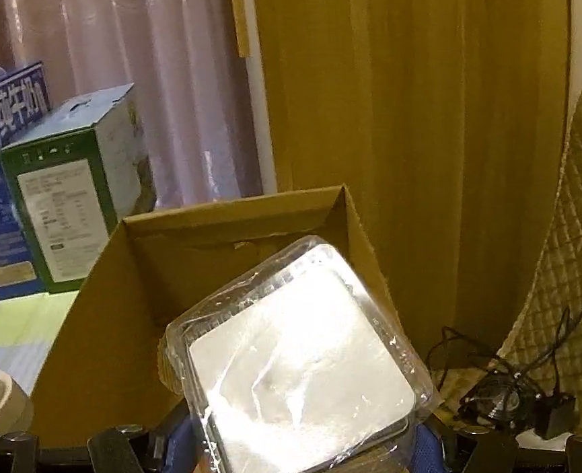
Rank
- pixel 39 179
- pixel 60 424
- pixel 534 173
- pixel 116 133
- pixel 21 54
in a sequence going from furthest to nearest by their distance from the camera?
pixel 21 54 > pixel 534 173 > pixel 116 133 > pixel 39 179 > pixel 60 424

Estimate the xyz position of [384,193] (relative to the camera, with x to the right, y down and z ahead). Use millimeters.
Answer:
(147, -69, 789)

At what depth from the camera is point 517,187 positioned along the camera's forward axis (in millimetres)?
816

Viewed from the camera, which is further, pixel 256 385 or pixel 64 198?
pixel 64 198

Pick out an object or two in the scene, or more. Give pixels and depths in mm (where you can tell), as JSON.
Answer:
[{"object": "charging cable", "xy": [512, 400]}, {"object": "box", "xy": [142, 305], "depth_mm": 469}]

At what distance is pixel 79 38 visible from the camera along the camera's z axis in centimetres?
136.9

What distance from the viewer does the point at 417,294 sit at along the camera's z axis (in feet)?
2.899

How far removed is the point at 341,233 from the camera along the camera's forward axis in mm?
467

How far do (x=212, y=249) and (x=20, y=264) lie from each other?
0.299 m

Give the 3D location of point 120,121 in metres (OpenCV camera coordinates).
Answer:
(-0.225, -0.156, 0.634)

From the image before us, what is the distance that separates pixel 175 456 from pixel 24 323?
542 mm

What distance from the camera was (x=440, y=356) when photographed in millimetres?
906

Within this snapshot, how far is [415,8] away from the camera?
66.4cm

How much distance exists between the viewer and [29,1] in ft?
4.180

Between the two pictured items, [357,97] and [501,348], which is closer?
[357,97]

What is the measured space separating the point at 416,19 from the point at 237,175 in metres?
0.980

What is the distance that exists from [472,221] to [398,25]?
0.359 meters

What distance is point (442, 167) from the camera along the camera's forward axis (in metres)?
0.782
